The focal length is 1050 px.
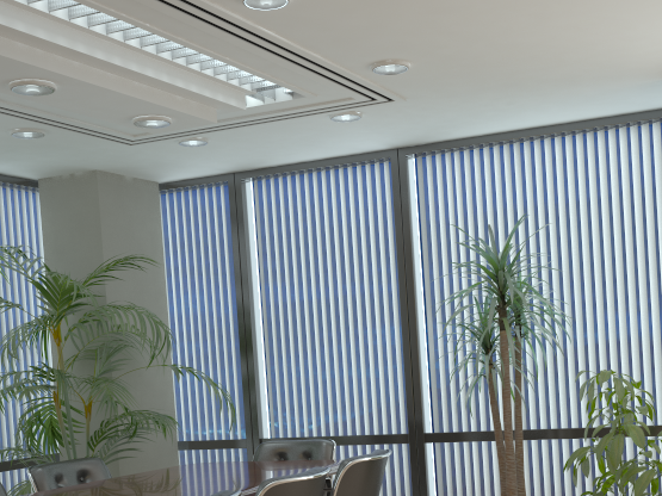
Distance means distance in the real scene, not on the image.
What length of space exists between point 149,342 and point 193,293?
112 centimetres

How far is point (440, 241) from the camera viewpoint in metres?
8.40

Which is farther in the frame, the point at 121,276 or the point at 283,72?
the point at 121,276

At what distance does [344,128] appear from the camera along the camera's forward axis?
7.67 meters

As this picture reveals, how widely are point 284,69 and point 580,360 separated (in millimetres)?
3239

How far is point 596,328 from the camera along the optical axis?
776cm

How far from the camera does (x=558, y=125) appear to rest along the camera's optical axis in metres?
7.86

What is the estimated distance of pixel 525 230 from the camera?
8.08 metres

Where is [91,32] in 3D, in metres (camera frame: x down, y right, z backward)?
(-1.01, -1.14, -5.36)

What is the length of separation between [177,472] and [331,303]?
8.23 ft

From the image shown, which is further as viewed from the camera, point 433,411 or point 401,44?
point 433,411

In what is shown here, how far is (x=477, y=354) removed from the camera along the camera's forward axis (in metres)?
7.00

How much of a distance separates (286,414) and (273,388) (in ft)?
0.86

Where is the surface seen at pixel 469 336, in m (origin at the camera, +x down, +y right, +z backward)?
(0.62, 0.98, -7.39)

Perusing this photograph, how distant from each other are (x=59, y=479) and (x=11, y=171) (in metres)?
2.82

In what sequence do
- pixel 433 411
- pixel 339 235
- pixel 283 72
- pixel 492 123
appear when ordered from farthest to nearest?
pixel 339 235
pixel 433 411
pixel 492 123
pixel 283 72

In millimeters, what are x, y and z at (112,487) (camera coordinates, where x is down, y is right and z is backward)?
(1386, -1267, -6109)

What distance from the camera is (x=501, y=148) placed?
8.22 meters

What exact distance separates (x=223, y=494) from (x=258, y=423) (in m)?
4.43

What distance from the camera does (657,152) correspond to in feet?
25.0

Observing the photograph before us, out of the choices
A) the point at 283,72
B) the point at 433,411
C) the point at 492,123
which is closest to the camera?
the point at 283,72

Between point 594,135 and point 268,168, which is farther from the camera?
point 268,168

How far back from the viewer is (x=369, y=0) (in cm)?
505
